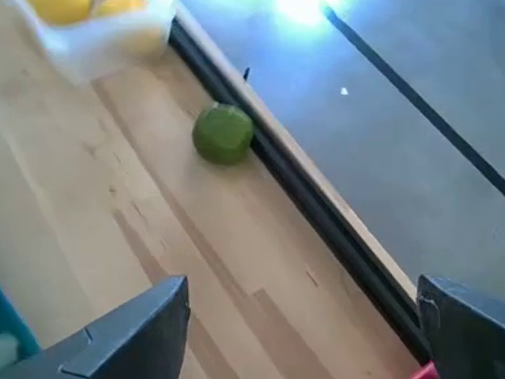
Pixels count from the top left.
The green fruit at column 221, row 134 width (inches)? 2.0
What is the depth value of the green fruit at column 221, row 134 (inches)? 14.0
